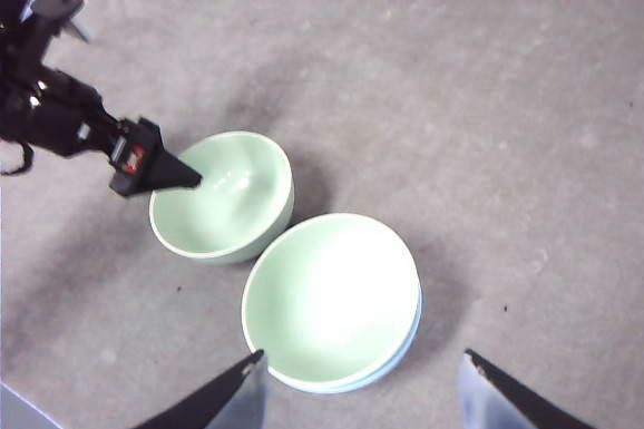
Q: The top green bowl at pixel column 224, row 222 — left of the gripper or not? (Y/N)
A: Y
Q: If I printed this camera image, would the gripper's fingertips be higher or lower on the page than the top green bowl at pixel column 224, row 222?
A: lower
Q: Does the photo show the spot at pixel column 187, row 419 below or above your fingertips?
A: below
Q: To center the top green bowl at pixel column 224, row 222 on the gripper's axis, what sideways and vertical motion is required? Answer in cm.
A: left 14.0, down 6.9
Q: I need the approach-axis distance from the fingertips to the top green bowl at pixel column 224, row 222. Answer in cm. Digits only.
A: 36.9
